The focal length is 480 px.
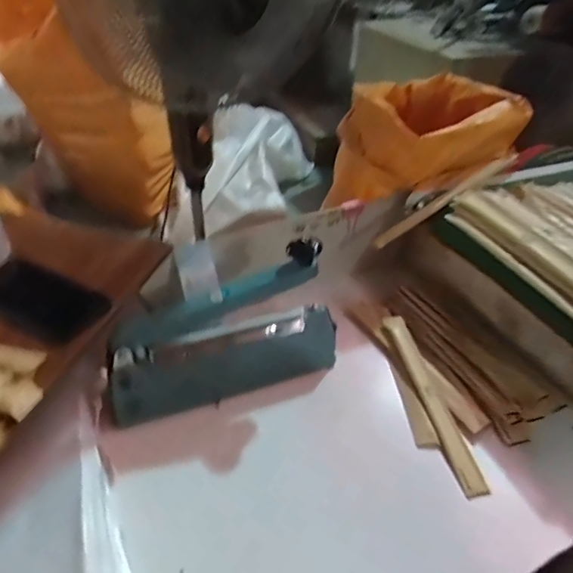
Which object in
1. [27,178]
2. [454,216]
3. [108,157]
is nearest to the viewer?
[454,216]

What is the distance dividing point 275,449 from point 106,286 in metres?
0.310

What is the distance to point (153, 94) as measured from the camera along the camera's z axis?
856mm

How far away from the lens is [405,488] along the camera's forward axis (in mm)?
564

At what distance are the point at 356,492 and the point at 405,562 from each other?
0.305 ft

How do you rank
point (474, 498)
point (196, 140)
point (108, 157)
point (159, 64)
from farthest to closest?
point (108, 157)
point (196, 140)
point (159, 64)
point (474, 498)

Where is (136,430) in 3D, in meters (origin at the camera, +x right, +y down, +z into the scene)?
(-0.188, 0.180, 0.596)

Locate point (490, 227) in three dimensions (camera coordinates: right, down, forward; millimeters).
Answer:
(290, -83, 679)

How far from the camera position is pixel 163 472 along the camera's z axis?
569mm

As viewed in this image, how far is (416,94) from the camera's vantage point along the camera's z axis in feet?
3.922

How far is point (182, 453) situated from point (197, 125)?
0.577 m

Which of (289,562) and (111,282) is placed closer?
(289,562)

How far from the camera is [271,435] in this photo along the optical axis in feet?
1.953

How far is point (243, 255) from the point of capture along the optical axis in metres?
0.735

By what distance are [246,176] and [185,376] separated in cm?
127.7

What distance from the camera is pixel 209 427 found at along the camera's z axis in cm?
60.3

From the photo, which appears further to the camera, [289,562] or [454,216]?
[454,216]

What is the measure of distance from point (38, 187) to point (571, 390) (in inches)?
85.26

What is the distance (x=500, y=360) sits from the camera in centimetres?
67.0

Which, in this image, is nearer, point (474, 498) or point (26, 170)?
point (474, 498)

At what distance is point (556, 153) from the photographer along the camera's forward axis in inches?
59.84

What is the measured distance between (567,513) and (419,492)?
0.158 meters

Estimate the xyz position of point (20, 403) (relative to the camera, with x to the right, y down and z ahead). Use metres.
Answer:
(-0.233, 0.102, 0.418)
